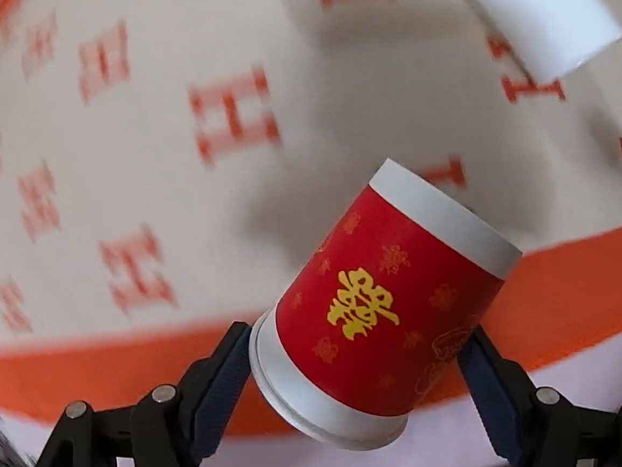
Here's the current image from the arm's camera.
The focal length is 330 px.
**Depth of the red paper cup from the viewer? Tell me briefly.**
That's 3.1 inches.

**Width across the red paper cup, please. Tell me briefly.**
It measures about 2.0 inches.

